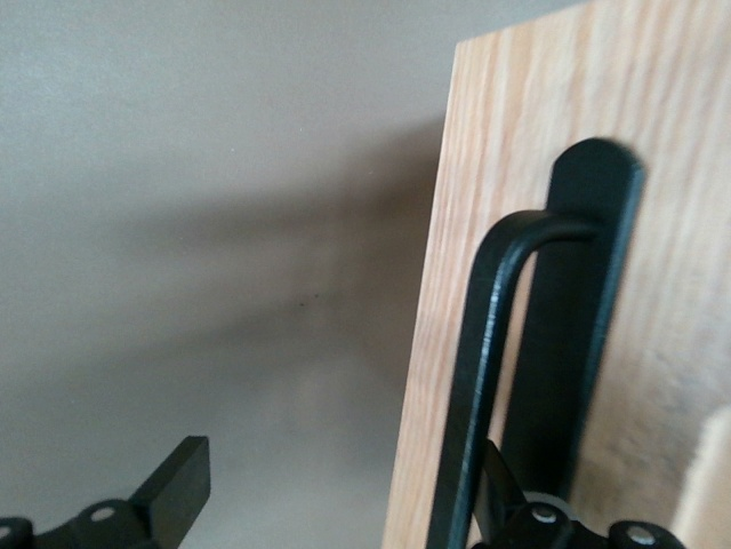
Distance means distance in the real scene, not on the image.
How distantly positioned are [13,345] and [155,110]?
0.178m

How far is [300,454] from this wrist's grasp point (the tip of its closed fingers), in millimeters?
266

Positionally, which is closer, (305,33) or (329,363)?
(305,33)

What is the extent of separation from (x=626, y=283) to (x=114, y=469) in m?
0.366

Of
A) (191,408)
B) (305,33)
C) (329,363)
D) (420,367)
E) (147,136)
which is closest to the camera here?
(420,367)

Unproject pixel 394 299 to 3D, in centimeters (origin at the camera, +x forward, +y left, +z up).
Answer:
(39.7, -2.3, -1.6)

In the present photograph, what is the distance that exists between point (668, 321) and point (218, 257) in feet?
0.923

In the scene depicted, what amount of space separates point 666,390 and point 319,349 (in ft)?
0.952

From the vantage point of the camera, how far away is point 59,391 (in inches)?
11.96

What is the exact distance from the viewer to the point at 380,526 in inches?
18.54

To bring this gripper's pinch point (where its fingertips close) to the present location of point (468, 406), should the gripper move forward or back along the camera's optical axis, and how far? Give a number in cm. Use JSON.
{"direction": "back", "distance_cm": 3.6}

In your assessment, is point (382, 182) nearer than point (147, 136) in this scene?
No

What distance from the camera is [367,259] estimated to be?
0.374 m

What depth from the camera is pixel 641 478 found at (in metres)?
0.123

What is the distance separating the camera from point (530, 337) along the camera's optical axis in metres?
0.151

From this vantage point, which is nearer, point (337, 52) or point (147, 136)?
point (147, 136)

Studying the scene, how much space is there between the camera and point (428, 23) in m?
0.337

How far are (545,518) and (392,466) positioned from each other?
0.380m

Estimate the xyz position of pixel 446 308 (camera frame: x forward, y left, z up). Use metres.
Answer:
(0.193, -0.034, -0.012)

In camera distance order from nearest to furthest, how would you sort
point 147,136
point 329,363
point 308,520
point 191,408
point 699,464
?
1. point 699,464
2. point 147,136
3. point 191,408
4. point 329,363
5. point 308,520

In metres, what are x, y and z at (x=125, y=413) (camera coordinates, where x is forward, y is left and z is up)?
(0.326, 0.181, -0.098)

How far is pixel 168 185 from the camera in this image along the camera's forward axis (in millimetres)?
296

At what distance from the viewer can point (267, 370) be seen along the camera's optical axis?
365mm

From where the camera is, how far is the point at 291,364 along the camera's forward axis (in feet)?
1.223

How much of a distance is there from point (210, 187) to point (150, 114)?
0.057 meters

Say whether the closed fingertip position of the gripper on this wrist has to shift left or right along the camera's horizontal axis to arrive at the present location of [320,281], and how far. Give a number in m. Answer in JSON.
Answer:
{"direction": "left", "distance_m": 0.027}

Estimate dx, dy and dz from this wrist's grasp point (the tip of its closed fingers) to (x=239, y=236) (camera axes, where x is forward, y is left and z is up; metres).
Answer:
(0.162, 0.083, 0.085)
